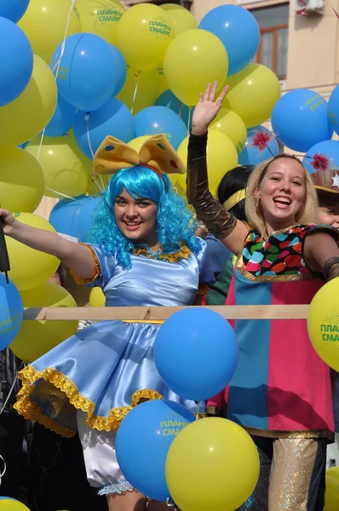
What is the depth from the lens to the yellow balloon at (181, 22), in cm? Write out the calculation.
Edges: (162, 4), (176, 35)
Physical size parallel to the image plane ≈ 22.0 cm
Size in the image = √((176 - 162)² + (35 - 4)²) = 34 px
Focal length ≈ 850 px
Distance from the camera = focal length × physical size / size in the image = 850 × 22.0 / 34 = 550.0 cm
